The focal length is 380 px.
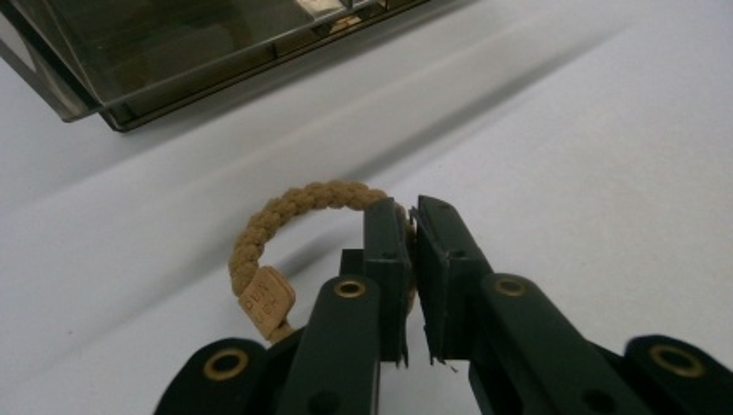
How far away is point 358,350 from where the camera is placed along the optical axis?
56mm

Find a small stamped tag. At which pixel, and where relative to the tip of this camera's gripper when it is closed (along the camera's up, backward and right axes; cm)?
(267, 301), offset (-1.5, 2.2, -3.4)

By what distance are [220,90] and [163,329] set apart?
0.12 metres

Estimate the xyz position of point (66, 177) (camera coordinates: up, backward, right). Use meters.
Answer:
(0.013, -0.159, -0.128)

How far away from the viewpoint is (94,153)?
0.542 ft

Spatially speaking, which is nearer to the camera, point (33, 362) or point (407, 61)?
point (33, 362)

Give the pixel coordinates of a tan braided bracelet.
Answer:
[294,208]

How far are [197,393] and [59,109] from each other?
0.07m

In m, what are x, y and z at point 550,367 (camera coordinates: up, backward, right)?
(-0.022, -0.052, 0.026)

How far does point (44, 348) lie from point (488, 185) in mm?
179

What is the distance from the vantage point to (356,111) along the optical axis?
18.5 centimetres

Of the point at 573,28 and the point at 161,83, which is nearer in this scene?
the point at 161,83

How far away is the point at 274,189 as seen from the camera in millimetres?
161

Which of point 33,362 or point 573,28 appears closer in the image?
point 33,362

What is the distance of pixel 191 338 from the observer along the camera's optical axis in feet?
0.43

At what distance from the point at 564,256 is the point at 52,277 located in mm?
198

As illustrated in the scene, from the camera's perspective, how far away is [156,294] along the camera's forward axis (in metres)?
0.14

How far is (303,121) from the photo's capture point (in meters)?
0.18

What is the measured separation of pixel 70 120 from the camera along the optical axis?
8.7 centimetres
